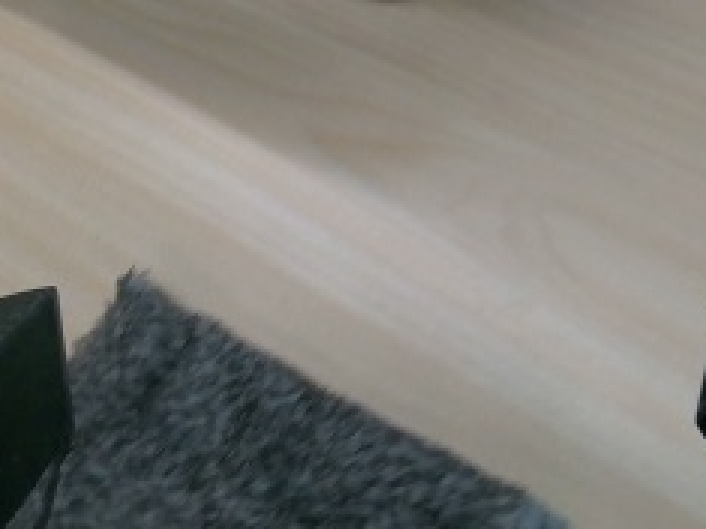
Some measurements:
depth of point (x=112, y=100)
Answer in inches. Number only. 10.1
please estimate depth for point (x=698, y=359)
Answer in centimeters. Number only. 21.8
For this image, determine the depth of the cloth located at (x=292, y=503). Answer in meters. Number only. 0.180
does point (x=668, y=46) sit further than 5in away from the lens yes
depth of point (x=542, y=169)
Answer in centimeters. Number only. 25.0
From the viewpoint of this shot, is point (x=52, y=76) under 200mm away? no
